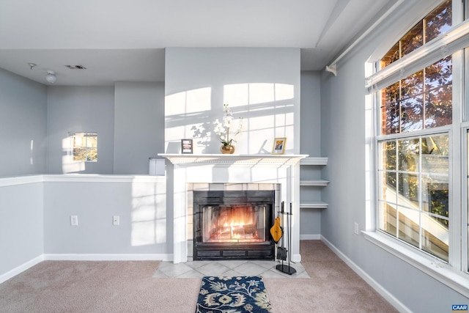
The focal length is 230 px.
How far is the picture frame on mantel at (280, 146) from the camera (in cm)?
278.7
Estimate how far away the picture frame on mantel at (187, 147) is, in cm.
278.3
